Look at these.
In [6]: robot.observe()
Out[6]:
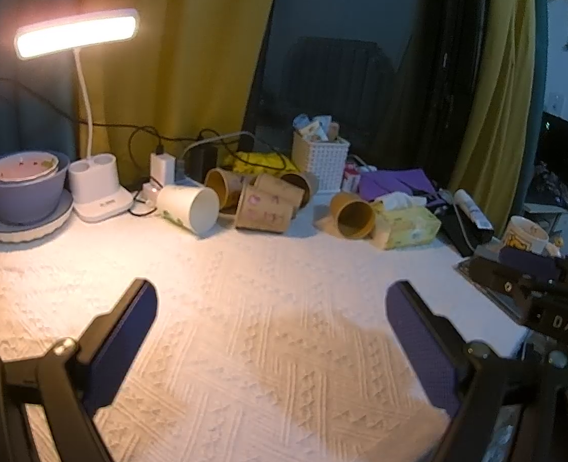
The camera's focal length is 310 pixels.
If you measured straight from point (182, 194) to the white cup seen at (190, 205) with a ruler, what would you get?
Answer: roughly 3 cm
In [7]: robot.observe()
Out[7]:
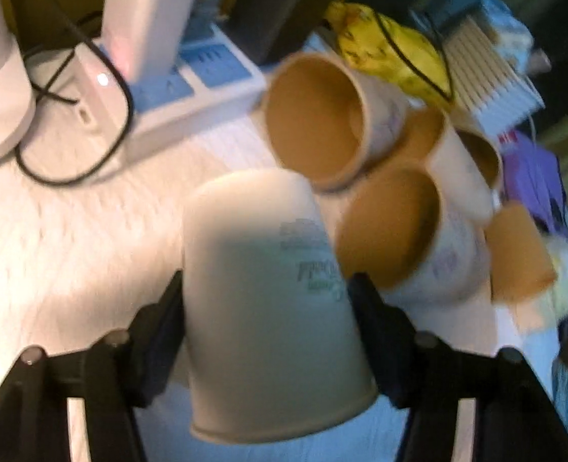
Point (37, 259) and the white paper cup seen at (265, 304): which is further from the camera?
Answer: point (37, 259)
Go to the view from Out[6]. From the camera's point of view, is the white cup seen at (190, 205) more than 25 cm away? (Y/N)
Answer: Y
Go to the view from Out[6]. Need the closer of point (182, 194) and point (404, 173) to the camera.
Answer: point (182, 194)
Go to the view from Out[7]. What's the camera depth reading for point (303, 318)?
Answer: roughly 8 cm
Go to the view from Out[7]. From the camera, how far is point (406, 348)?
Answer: roughly 7 cm
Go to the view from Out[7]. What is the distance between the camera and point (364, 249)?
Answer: roughly 17 cm
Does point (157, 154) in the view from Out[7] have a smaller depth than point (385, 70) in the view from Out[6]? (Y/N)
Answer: Y
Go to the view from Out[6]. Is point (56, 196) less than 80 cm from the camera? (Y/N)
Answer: Y
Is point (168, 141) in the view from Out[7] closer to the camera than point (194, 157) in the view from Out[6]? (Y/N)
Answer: Y
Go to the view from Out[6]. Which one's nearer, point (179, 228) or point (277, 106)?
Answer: point (179, 228)
